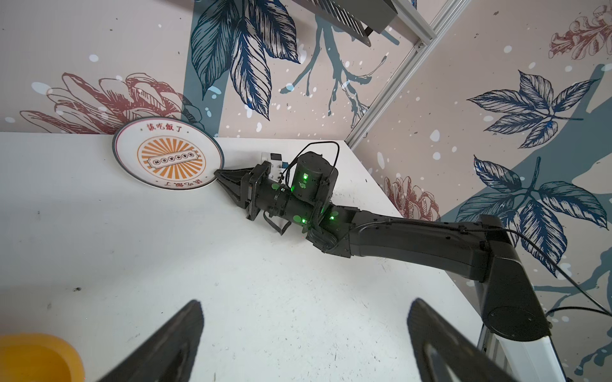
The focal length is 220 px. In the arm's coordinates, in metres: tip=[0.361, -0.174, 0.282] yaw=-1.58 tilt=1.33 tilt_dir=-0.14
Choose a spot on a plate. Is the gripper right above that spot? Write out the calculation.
Plate: pixel (168, 155)
Spot straight below the gripper: below the picture
Offset right in the picture ≈ -0.169 m
Offset up in the picture ≈ 0.321 m
Picture right, in the arm's axes = (cos(yaw), sin(yaw)) = (cos(-1.58), sin(-1.58)) = (-0.009, -1.000)
Picture up, in the arm's axes = (-sin(yaw), cos(yaw)) = (1.000, -0.009)
Move = offset right · picture right + offset up · picture up = -0.169 · (-0.009, -1.000) + 0.321 · (1.000, -0.009) = (0.323, 0.166) m
Goal = tip + move = (0.361, -0.174) + (0.323, 0.166) = (0.684, -0.008) m
Length of the move = √(0.323² + 0.166²) = 0.363 m
Lined up (within 0.02 m)? 0.363 ≥ 0.02, so no
